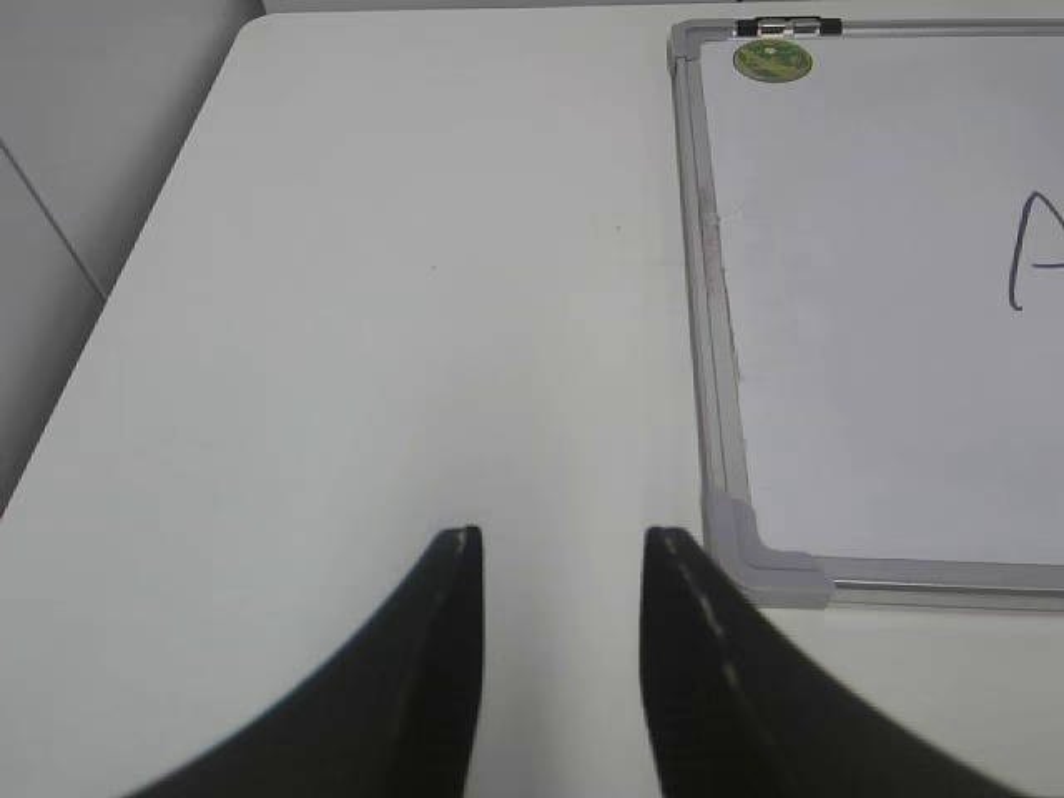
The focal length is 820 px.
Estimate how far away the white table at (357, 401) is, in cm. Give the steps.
Real size: about 33.4 cm
Edge pixels: (62, 401), (692, 401)
Size in the image = 692 - 62 = 630 px
Depth = focal length * real size / size in the image = 820 * 33.4 / 630 = 43.5 cm
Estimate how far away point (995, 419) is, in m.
0.40
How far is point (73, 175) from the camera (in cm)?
49.5
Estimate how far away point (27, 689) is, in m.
0.34
